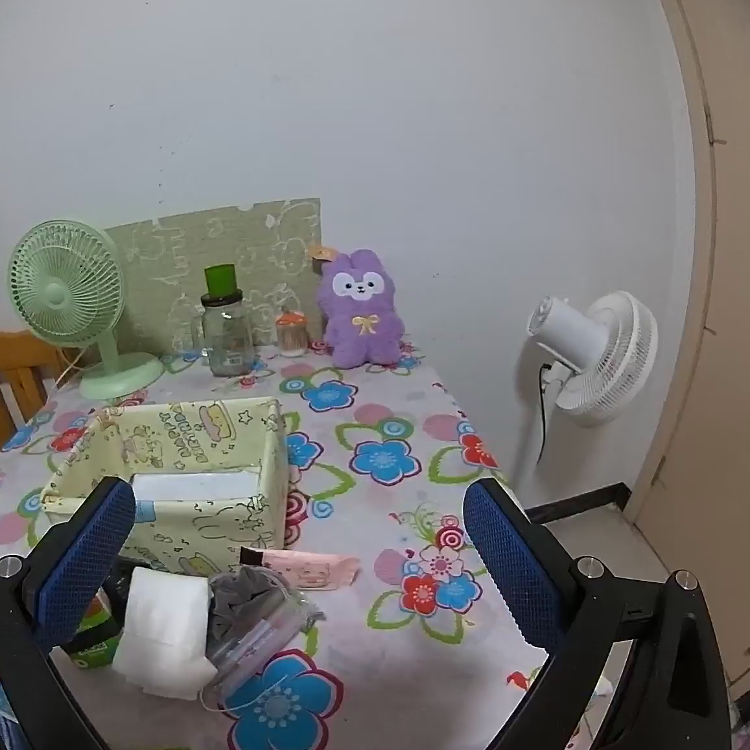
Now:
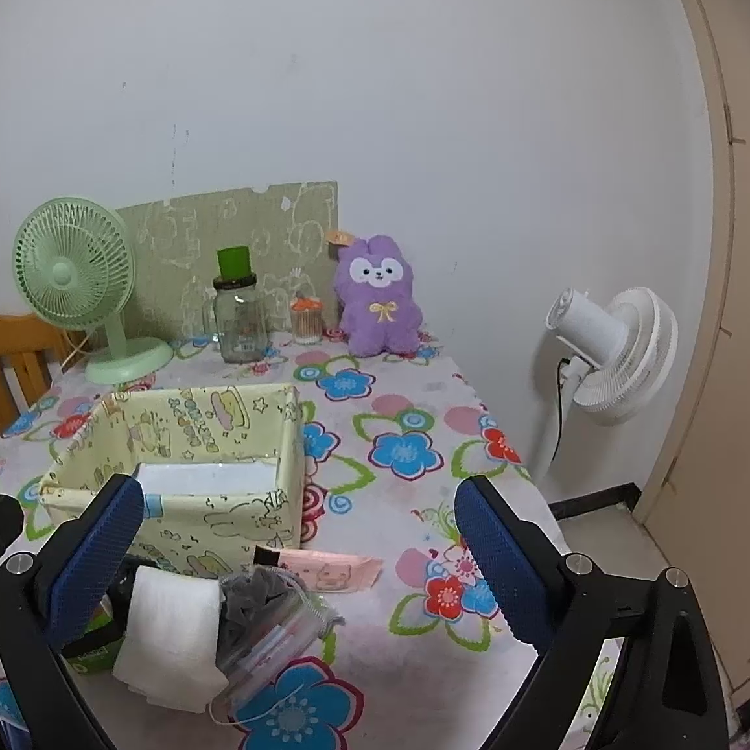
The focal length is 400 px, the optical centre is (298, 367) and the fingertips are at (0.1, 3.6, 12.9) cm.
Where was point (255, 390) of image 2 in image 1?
[239, 404]
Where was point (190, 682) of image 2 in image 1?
[183, 672]
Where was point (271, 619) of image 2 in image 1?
[257, 614]
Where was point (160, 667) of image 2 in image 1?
[155, 659]
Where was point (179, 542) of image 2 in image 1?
[170, 545]
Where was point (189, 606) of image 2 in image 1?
[181, 603]
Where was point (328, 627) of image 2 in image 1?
[309, 621]
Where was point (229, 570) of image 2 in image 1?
[217, 570]
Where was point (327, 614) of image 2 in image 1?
[308, 609]
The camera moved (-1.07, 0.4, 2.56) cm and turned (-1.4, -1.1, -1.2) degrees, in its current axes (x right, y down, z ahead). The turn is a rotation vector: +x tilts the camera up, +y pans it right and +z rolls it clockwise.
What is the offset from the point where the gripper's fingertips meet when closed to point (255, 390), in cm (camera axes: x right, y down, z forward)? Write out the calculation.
In image 1: (239, 404)
Lens distortion: small
Without the rotation = (239, 404) rotated by (1.4, 1.1, 1.2) degrees = (246, 393)
Shift in x = 246 - 255 = -9 px, too small to triangulate
Depth by eye: about 37.5 cm
Right of the camera = (x - centre x) * depth / focal length = (255 - 298) * 37.5 / 400 = -4.0 cm
Down from the camera = (y - centre y) * depth / focal length = (390 - 367) * 37.5 / 400 = 2.2 cm
From the fingertips = (right, down, depth) - fingertips = (-4.0, 2.2, 37.5) - (0.1, 3.6, 12.9) = (-4.1, -1.4, 24.6) cm
Between the fingers? no
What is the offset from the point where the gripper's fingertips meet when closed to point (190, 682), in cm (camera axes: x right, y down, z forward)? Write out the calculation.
In image 1: (183, 672)
Lens distortion: too large to triangulate
Depth by eye: about 16.9 cm
Right of the camera: about -6.1 cm
Down from the camera: about 17.9 cm
From the fingertips = (right, down, depth) - fingertips = (-6.1, 17.9, 16.9) - (0.1, 3.6, 12.9) = (-6.2, 14.3, 4.0) cm
Between the fingers? no
